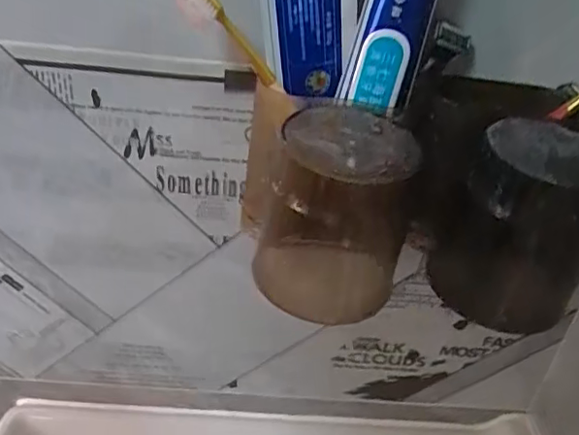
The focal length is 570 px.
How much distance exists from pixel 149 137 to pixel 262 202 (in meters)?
0.092

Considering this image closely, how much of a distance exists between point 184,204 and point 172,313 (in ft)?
0.342

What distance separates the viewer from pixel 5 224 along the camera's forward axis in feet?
1.378

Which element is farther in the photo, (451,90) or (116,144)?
(116,144)

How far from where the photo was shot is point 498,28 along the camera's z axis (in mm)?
351

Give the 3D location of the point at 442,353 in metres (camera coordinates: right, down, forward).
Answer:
(0.132, 0.117, 0.495)

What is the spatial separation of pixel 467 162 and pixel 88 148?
24.6 cm

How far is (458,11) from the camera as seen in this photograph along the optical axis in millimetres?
319

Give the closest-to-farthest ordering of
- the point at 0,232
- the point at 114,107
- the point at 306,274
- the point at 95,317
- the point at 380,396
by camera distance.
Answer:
the point at 306,274
the point at 114,107
the point at 0,232
the point at 95,317
the point at 380,396

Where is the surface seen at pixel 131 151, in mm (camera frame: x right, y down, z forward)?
(-108, -45, 388)

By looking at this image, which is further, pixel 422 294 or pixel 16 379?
pixel 16 379

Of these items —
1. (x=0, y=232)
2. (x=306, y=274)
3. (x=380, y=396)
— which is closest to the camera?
(x=306, y=274)

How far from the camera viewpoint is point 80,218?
1.373 feet

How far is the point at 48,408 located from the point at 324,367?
0.256 meters

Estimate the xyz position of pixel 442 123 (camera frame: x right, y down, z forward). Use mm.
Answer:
(92, -56, 344)

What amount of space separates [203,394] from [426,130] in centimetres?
32.2

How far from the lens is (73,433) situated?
0.508 metres

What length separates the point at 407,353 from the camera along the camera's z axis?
49.5 cm

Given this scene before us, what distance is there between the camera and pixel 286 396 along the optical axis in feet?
1.712

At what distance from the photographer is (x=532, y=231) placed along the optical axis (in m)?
0.285

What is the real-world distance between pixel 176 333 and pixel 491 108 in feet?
0.984

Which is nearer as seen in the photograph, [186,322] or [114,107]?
[114,107]

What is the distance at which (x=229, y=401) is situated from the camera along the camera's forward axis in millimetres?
525
